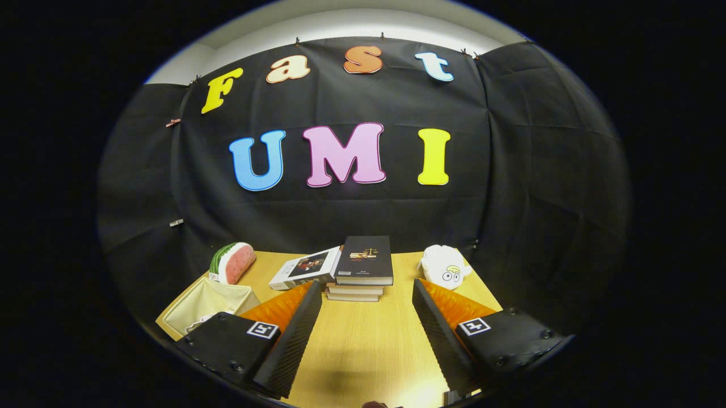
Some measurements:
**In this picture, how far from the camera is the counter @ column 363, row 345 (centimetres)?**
33.5 cm.

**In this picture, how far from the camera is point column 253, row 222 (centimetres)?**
82.9 cm.

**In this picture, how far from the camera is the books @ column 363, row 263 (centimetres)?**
53.0 cm.

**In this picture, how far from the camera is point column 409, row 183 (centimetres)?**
85.2 cm.

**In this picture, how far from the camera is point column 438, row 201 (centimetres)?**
89.6 cm.

